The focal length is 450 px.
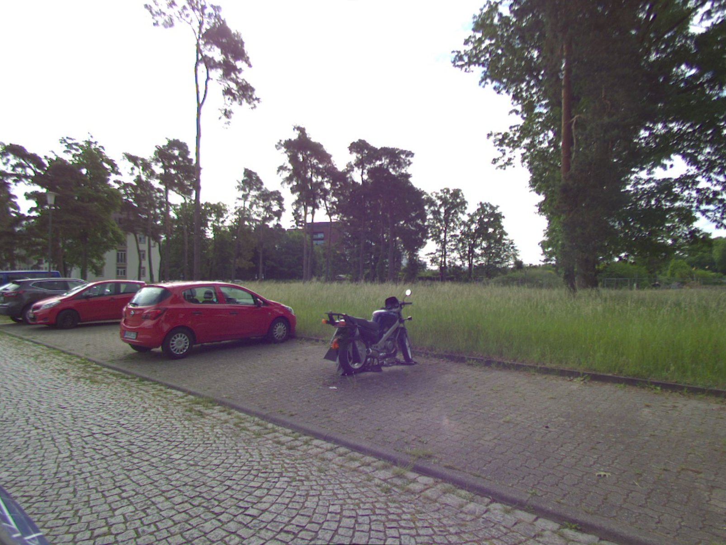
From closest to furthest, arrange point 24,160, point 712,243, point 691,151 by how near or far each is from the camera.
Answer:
point 691,151 < point 712,243 < point 24,160

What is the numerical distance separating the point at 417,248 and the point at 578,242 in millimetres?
36339

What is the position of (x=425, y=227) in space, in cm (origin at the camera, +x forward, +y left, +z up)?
(5803, -800, 564)

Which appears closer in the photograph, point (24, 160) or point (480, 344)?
point (480, 344)

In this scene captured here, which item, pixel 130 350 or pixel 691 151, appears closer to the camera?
pixel 130 350

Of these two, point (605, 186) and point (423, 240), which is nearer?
point (605, 186)

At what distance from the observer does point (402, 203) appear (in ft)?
183

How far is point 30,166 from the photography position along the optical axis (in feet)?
145

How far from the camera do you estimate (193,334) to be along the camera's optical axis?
8.92 m

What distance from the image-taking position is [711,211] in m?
25.0

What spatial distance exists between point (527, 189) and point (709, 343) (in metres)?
23.7

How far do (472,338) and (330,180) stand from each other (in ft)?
165

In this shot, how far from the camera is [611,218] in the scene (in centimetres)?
2115

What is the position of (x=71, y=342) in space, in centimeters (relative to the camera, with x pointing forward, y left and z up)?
(1144, 744, -174)

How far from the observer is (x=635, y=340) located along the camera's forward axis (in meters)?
7.62

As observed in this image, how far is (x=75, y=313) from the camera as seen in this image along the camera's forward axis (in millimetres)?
14064

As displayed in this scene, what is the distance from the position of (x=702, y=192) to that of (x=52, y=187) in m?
52.3

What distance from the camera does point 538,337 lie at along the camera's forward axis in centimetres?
819

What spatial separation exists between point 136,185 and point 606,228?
7373 cm

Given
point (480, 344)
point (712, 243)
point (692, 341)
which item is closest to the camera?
point (692, 341)

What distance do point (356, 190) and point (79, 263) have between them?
136 feet

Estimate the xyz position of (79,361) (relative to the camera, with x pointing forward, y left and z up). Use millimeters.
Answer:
(8930, 5658, -1718)

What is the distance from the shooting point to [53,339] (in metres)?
12.1
